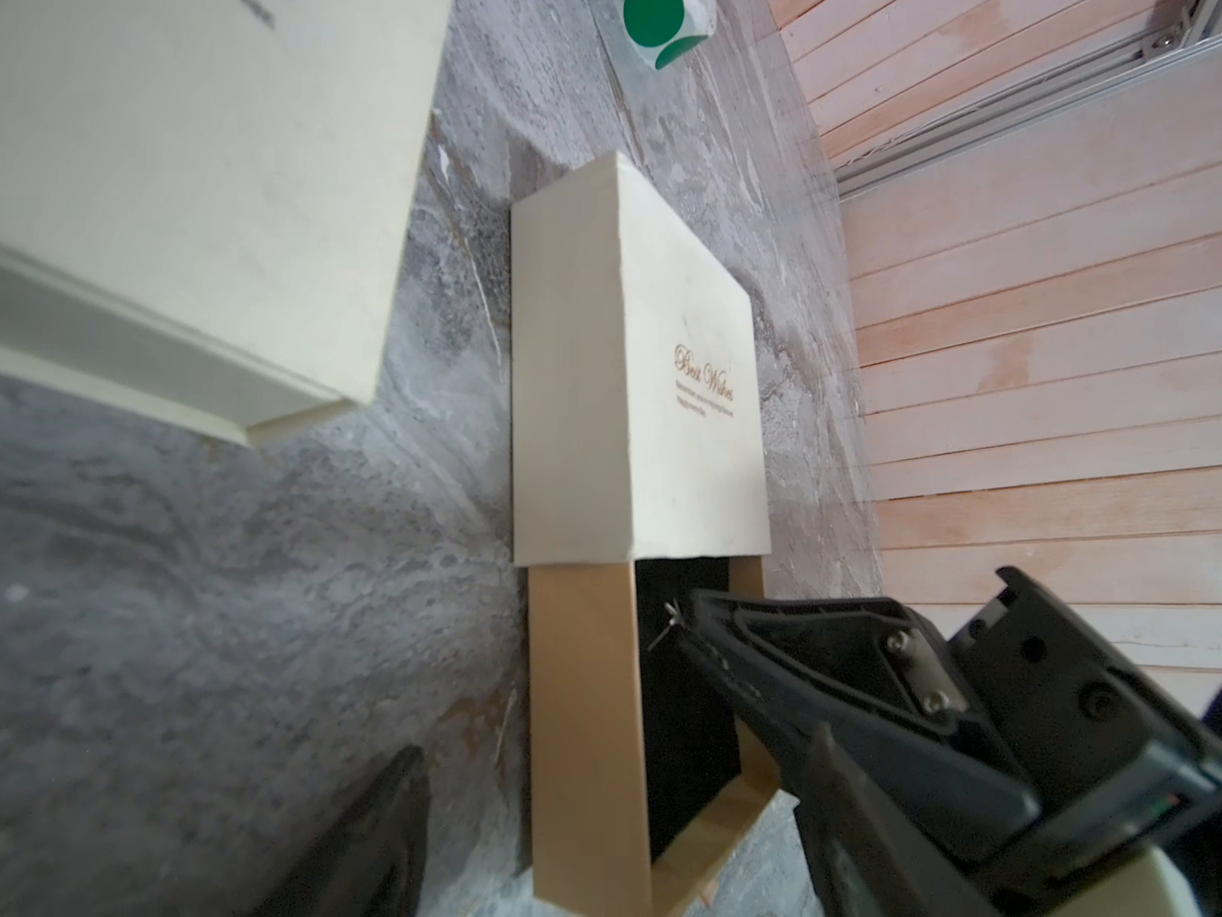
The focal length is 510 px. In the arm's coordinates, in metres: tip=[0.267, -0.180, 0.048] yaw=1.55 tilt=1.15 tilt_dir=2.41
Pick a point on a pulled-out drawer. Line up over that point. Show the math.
Pulled-out drawer: pixel (587, 715)
Spot straight below the gripper: (488, 740)
Error right in the picture ≈ 0.008 m
Error up in the picture ≈ 0.005 m
Picture right, in the arm's axes = (cos(yaw), sin(yaw)) = (cos(1.55), sin(1.55)) = (0.021, 1.000)
Picture up, in the arm's axes = (-sin(yaw), cos(yaw)) = (-1.000, 0.021)
Move = error right * picture right + error up * picture up = 0.008 * (0.021, 1.000) + 0.005 * (-1.000, 0.021) = (-0.005, 0.008) m
New position = tip + move = (0.267, -0.180) + (-0.005, 0.008) = (0.262, -0.172) m
Length of the move = sqrt((-0.005)^2 + 0.008^2) = 0.009 m
Lined up before the move (within 0.02 m)? 0.009 < 0.02, so yes
